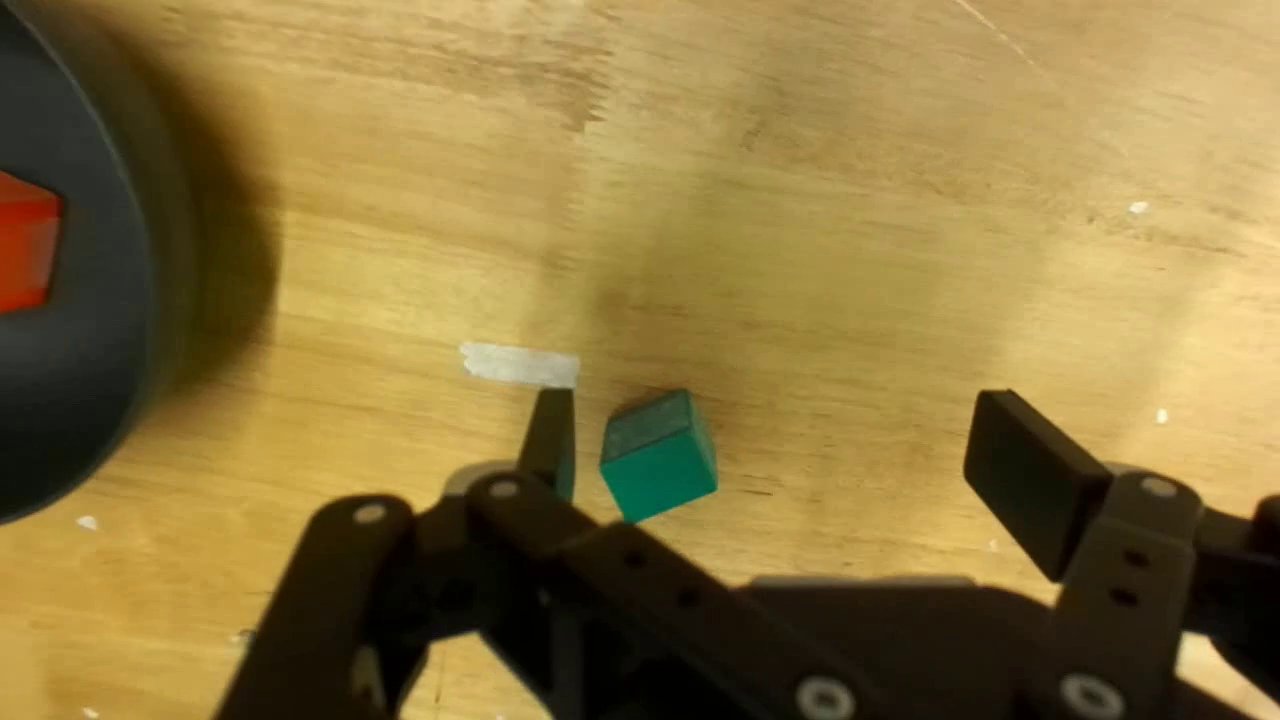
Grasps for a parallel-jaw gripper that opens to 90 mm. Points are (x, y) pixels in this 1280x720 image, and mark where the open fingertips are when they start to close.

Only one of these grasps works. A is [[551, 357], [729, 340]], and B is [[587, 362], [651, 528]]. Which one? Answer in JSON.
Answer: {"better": "B", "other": "misses"}

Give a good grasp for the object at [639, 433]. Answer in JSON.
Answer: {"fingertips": [[591, 489], [738, 376]]}

